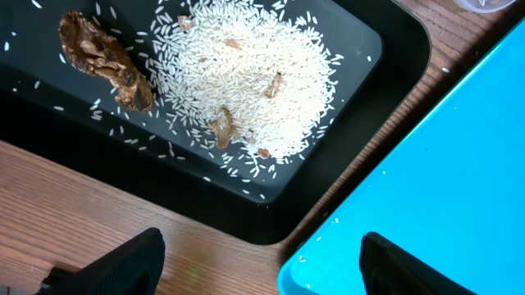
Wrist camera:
lateral delta fingertips to the black tray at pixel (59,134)
Reply in plain English.
Measured sideways from the fingers, the position of the black tray is 147 mm left.
Along the direction of approach, how far does the black tray lie ahead of the tips? Reply in plain English.
For the fingertips to be even with the black tray, the arm must advance 105 mm.
